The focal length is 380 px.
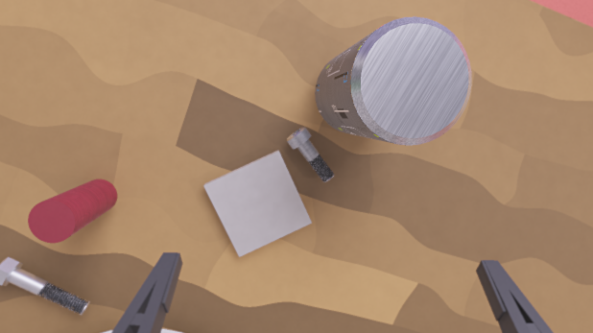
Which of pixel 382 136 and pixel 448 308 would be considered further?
pixel 448 308

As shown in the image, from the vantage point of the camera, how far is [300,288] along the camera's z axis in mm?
335

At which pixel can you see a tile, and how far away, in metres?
[257,203], 0.311 metres

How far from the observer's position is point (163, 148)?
0.305 m

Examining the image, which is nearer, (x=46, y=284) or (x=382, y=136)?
(x=382, y=136)

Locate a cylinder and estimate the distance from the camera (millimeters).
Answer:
(71, 210), 232 millimeters

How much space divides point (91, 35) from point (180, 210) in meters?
0.150

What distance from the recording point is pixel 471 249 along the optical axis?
1.145 feet

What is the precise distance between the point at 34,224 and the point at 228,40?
0.184m

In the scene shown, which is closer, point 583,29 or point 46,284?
point 46,284

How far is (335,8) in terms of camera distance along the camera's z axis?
0.306 metres

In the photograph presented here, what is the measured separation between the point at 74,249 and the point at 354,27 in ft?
0.946

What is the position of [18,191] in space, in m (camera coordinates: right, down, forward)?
(-0.216, 0.019, 0.297)

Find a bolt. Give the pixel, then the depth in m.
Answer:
(310, 153), 0.304 m

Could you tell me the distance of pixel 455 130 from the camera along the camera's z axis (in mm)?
332

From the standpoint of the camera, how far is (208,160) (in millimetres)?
311

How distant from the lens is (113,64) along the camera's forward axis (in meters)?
0.293

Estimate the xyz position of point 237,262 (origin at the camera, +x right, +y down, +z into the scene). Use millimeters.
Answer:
(-50, 82, 325)

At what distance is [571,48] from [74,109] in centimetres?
41.6

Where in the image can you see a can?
(397, 83)

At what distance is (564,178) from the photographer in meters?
0.350
